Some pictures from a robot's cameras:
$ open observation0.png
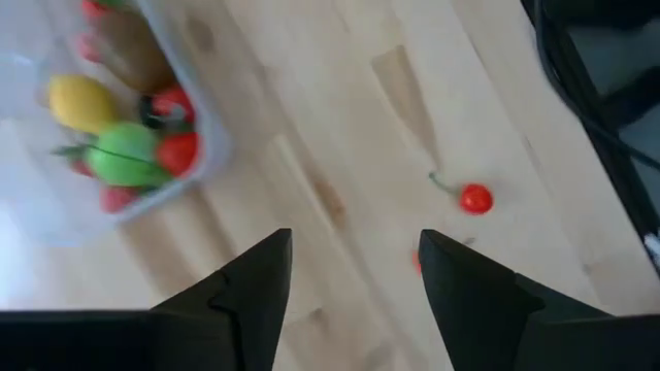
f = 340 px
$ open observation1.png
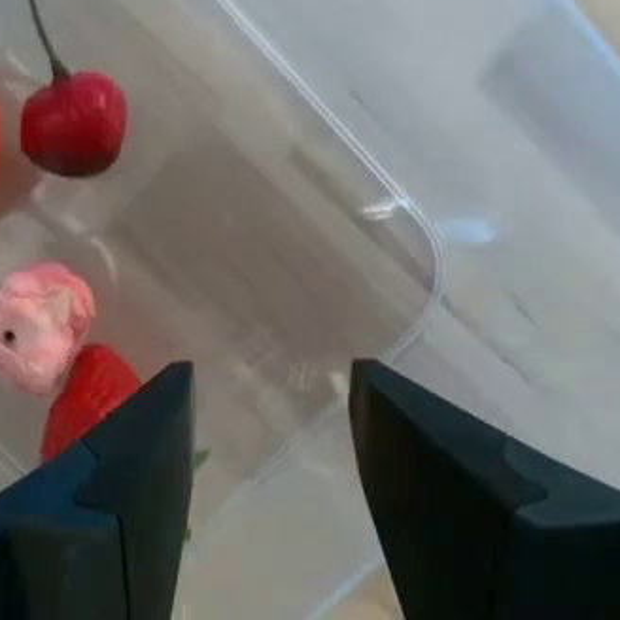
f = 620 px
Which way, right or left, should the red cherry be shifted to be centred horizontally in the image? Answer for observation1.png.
right
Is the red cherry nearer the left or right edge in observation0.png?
right
